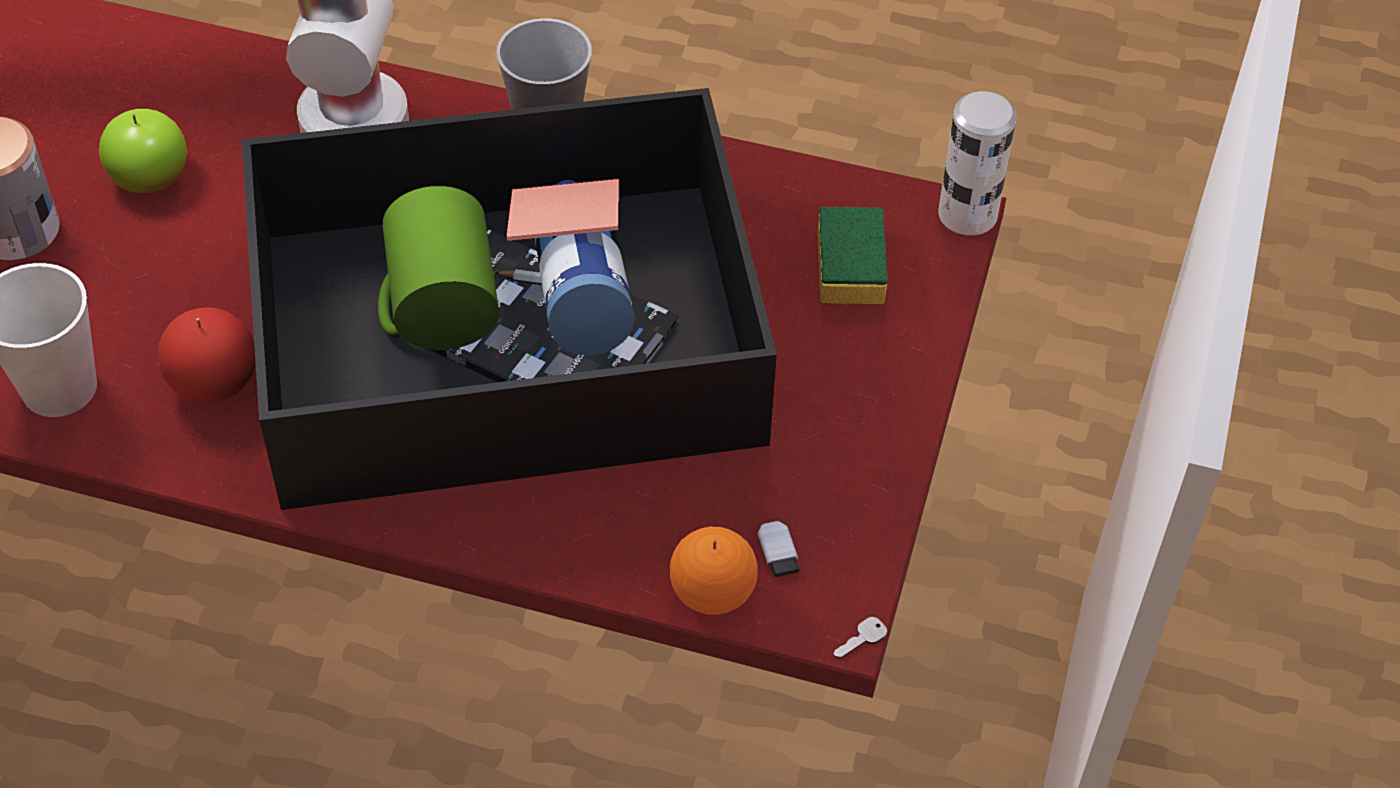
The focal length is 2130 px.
### The can at (976,162) — depth?
6.0 ft

### I want to know how far the bottle at (585,290) is from the camera.
5.6 ft

### In the actual world, the tile at (564,210) is how far from the sponge at (852,255)?
0.8 ft

### Give the depth of the sponge at (852,255) relative to the camera.
6.1 ft

### Quick one: depth of the tile at (564,210)?
5.8 ft

### Say the depth of the spot at (851,271).
6.0 ft

### What's the range from the camera to the spot at (33,331)?
5.8 ft

### From where this photo was taken, how far away is the spot at (521,39)?
6.4 ft

